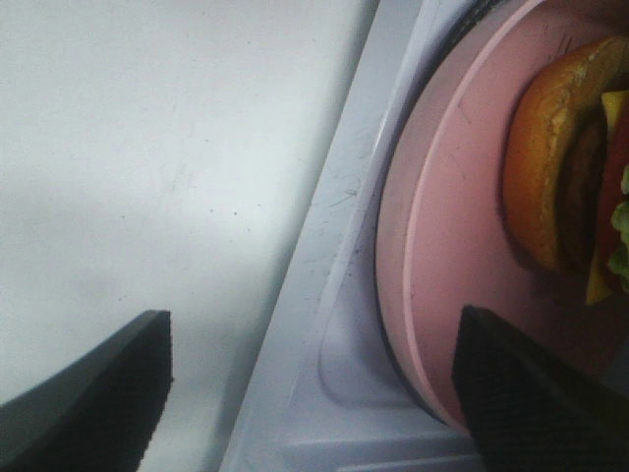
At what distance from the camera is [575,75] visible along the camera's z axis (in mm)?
207

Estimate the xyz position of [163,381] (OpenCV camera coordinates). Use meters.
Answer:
(-0.034, 0.037, 0.112)

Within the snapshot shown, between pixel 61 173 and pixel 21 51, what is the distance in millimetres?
42

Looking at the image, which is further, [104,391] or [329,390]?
[329,390]

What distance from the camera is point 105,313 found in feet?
0.649

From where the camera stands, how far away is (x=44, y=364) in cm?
19.0

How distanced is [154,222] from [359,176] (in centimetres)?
8.5

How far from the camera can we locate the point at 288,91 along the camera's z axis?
0.720ft

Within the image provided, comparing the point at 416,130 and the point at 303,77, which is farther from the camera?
the point at 303,77

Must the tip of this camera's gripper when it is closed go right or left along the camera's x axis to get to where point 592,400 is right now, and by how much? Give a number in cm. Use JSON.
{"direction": "right", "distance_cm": 4.3}

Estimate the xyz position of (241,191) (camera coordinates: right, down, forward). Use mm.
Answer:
(-33, -11, 218)

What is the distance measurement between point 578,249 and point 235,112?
6.29 inches

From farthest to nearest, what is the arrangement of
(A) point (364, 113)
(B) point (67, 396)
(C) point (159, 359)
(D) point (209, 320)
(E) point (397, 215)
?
(D) point (209, 320), (A) point (364, 113), (E) point (397, 215), (C) point (159, 359), (B) point (67, 396)

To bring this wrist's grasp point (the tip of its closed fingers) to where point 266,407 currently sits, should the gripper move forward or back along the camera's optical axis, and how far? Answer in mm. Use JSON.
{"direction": "forward", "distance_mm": 56}

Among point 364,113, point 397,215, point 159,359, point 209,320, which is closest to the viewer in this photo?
point 159,359

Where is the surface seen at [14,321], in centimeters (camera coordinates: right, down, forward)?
(-10.9, 3.8, 18.0)

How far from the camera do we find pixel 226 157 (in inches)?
8.29

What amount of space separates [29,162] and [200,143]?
0.062 m

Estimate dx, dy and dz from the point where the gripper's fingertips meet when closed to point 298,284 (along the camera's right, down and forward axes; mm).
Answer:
(-7, -4, 79)

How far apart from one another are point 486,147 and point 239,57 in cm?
11.5

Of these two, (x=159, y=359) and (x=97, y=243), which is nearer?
(x=159, y=359)

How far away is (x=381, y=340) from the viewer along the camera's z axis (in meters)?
0.225

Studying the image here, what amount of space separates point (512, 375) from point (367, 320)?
0.413 feet

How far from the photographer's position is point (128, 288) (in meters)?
0.201

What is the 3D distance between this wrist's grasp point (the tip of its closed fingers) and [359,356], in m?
0.105

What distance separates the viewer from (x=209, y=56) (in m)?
0.197

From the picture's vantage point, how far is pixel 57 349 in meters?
0.191
